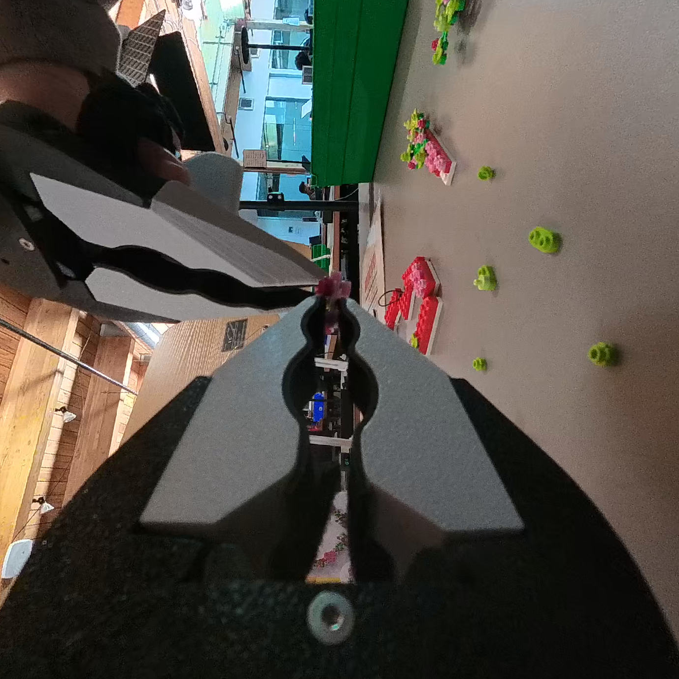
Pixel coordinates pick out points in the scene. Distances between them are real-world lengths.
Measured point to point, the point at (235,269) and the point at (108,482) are 8.8 centimetres apart.
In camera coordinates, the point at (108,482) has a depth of 6.9 centimetres.
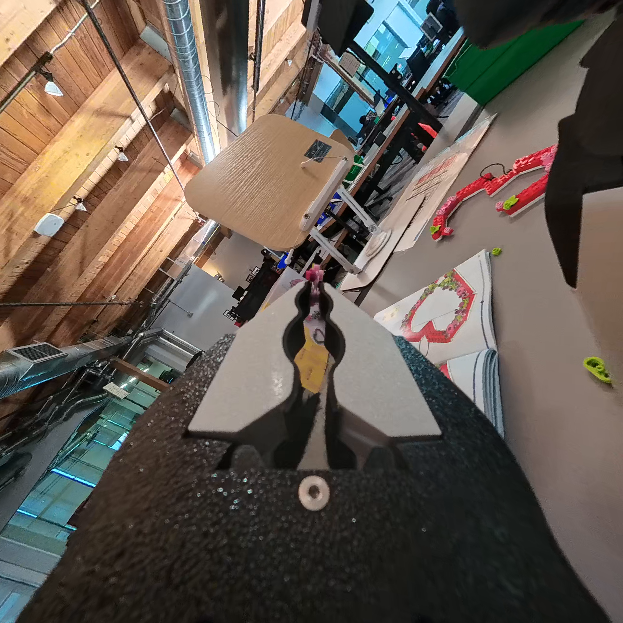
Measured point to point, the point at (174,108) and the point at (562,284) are 546.5 centimetres apart.
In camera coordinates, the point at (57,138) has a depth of 268.0 centimetres.
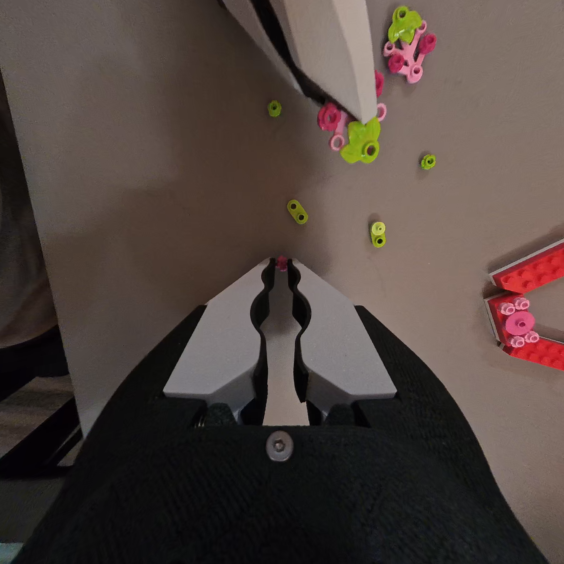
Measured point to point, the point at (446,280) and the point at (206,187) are 16.5 centimetres apart.
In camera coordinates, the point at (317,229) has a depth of 15.1 centimetres.
